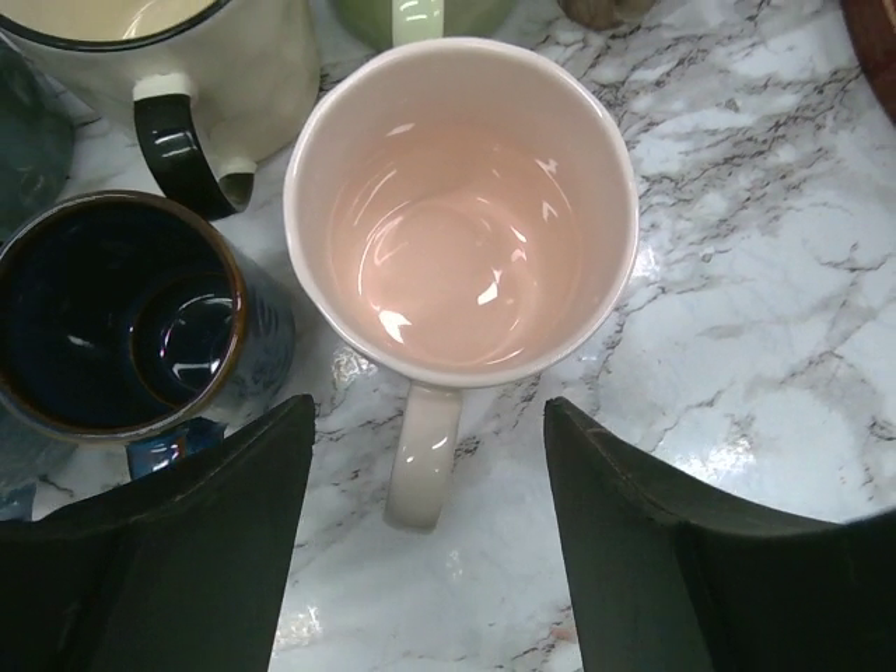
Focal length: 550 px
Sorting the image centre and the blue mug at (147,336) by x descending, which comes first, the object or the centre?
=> the centre
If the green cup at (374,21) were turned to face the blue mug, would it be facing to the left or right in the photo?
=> left
